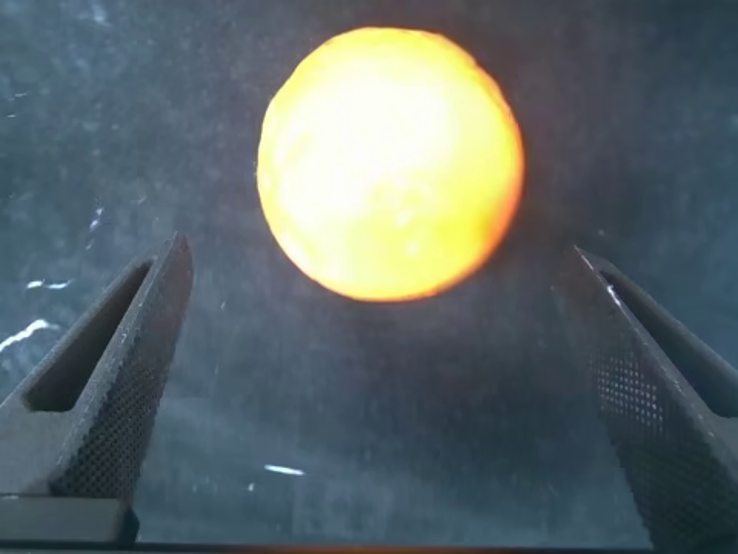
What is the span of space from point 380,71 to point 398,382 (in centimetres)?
14.3

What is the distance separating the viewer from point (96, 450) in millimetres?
75

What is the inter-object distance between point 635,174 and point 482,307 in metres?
0.071

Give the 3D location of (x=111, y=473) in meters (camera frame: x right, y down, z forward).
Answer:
(-0.043, 0.033, 0.080)

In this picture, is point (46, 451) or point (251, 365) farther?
point (251, 365)

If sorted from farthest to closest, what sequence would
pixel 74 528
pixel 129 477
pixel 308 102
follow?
pixel 308 102
pixel 129 477
pixel 74 528

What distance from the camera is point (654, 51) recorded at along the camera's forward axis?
0.530 feet

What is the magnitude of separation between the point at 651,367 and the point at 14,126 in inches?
8.18

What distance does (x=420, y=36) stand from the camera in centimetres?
12.0

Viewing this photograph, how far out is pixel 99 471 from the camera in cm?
7.6

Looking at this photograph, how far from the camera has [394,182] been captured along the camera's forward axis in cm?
11.3

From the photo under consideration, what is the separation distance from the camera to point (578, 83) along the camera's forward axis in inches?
6.53

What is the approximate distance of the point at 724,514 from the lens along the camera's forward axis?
0.241 feet

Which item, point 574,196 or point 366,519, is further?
point 366,519

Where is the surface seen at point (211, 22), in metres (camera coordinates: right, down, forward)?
(-0.051, -0.082, 0.157)

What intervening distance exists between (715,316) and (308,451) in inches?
7.16

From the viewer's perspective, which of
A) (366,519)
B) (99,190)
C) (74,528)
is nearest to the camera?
(74,528)

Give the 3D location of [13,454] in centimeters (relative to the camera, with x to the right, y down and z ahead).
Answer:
(-5.1, 2.5, 6.7)

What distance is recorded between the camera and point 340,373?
0.218 m

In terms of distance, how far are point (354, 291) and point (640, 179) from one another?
11.5 cm

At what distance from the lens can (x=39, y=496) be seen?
0.063 meters

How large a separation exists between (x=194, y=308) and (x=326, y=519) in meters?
0.136

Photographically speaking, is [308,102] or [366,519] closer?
[308,102]
